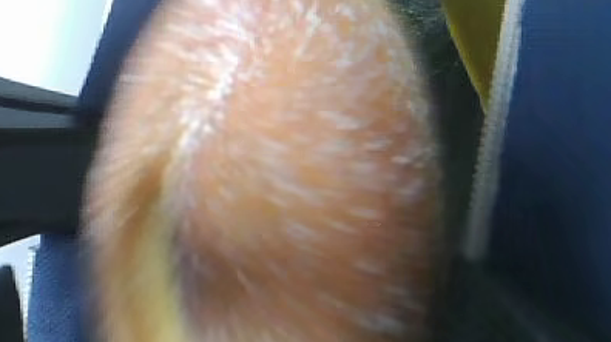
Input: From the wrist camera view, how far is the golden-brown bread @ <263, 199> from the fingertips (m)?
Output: 0.021 metres
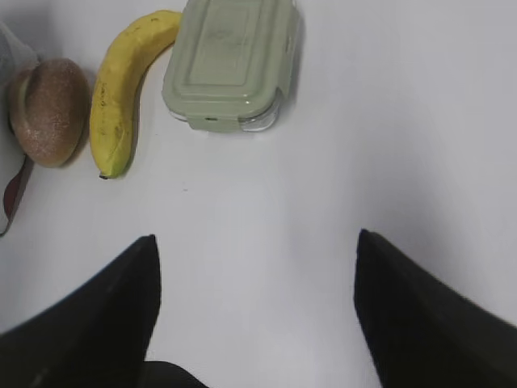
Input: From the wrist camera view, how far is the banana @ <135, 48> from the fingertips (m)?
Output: 0.343 metres
